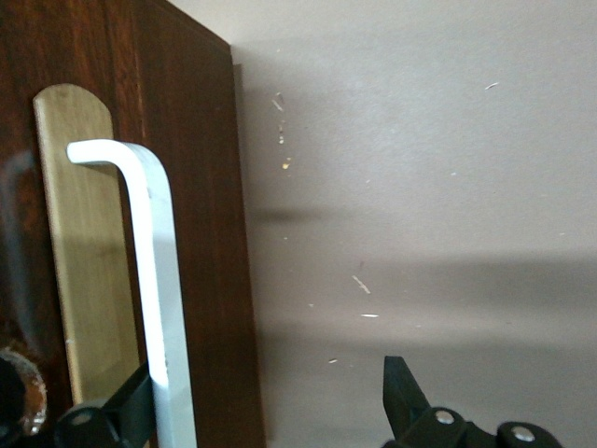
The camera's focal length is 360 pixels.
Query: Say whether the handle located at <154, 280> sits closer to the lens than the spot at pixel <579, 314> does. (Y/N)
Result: Y
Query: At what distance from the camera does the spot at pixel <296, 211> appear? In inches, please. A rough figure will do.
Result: 10 in
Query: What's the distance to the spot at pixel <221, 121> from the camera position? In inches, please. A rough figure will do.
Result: 10 in
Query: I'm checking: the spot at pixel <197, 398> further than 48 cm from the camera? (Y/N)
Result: N
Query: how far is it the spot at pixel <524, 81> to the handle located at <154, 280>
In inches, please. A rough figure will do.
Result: 9 in
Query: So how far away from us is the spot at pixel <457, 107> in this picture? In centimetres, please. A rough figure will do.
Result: 22 cm
